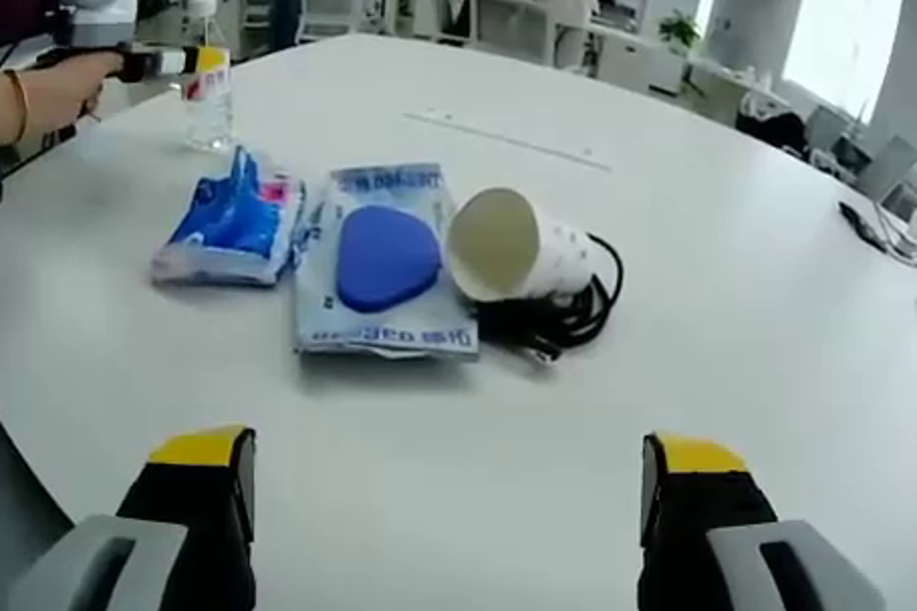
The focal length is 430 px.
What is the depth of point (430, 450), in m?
0.199
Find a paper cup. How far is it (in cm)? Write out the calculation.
Location: (510, 251)
Edges: (514, 190), (523, 297)
Size in pixels = √((523 − 514)² + (297 − 190)²) = 107 px
Real size ≈ 6.1 cm
Depth = focal length × real size / size in pixels = 430 × 6.1 / 107 = 24.5 cm
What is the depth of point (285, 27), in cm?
287.3
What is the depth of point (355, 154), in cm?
45.9
